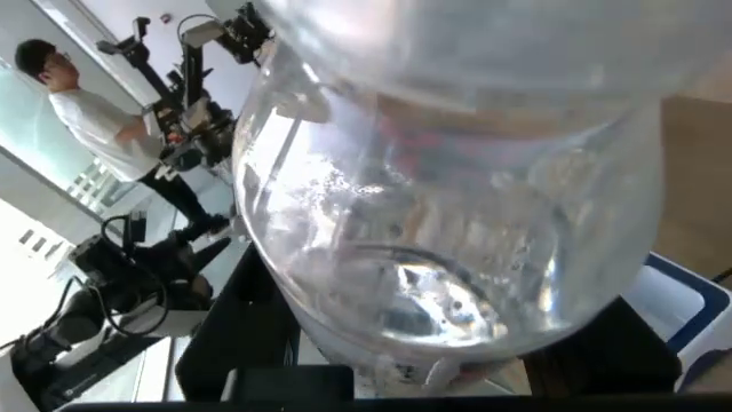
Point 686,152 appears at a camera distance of 0.497 m.
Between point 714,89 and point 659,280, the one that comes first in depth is point 659,280.
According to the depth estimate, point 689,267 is 0.398 m from the camera.
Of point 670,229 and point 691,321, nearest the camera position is point 691,321.
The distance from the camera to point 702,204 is 0.436 m.
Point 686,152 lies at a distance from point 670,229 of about 0.137 m.
